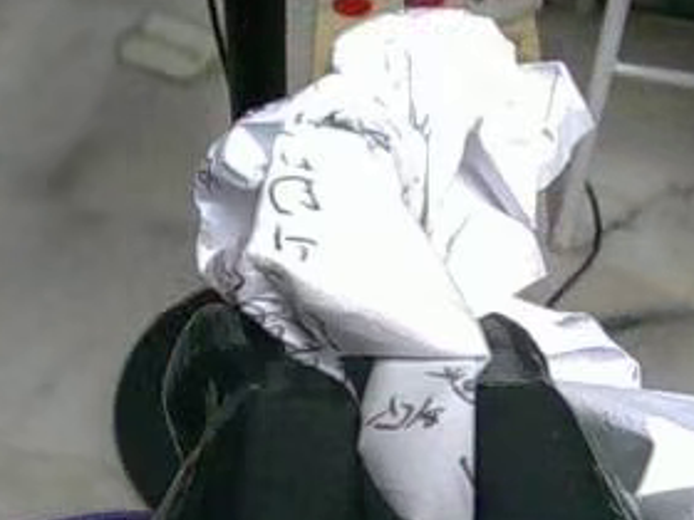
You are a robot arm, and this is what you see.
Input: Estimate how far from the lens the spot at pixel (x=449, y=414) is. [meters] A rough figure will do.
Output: 0.08 meters.
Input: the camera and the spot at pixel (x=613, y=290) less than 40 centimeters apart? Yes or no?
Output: No.
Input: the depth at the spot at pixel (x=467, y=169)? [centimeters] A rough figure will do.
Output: 11 centimeters.
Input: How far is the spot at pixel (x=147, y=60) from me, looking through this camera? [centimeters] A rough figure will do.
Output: 120 centimeters.
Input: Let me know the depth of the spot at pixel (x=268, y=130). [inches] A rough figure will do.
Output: 4 inches.
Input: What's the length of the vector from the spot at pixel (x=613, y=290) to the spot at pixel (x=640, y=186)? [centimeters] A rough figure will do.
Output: 15 centimeters.
